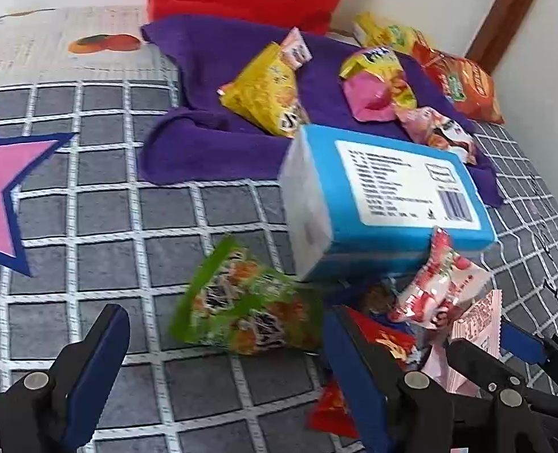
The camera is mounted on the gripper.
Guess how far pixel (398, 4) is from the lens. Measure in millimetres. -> 516
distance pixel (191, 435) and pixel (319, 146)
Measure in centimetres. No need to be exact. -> 18
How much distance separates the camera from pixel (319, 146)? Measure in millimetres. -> 215
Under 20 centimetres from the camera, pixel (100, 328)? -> Yes.
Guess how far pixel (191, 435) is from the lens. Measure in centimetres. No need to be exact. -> 15
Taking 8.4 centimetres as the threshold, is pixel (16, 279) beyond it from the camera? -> Yes.
